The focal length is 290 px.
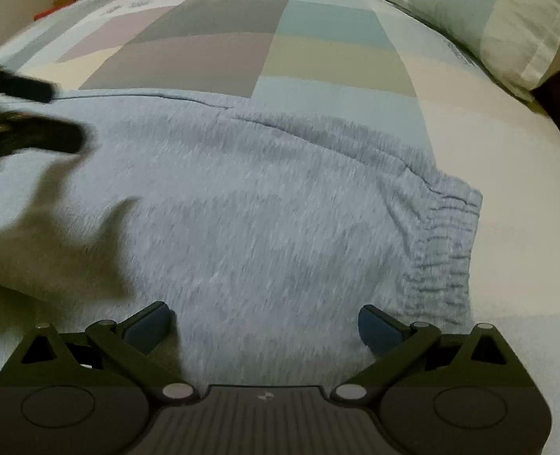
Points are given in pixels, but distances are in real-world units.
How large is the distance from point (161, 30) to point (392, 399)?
590 millimetres

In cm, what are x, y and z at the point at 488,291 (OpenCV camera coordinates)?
(16.5, 4.9, 18.5)

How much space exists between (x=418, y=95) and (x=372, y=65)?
79mm

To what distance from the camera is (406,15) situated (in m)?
0.531

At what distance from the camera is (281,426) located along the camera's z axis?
0.142 ft

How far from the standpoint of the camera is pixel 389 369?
0.062 meters

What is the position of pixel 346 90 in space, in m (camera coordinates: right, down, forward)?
(0.077, -0.155, 0.304)

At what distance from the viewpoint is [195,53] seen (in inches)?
13.80

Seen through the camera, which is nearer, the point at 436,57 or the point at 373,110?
the point at 373,110

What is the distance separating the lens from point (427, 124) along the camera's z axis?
0.283 m

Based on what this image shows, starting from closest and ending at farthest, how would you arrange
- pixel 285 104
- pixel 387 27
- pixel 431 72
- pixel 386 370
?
1. pixel 386 370
2. pixel 285 104
3. pixel 431 72
4. pixel 387 27

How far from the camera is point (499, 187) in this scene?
0.801 ft

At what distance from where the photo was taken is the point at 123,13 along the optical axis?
52.7 centimetres

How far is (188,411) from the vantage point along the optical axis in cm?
4.6

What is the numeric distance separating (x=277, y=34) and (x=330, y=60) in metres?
0.115

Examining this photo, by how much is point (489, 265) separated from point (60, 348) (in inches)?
10.65

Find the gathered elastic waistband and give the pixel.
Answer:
[441, 243]

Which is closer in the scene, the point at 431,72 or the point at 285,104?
the point at 285,104

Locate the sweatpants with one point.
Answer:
(256, 204)
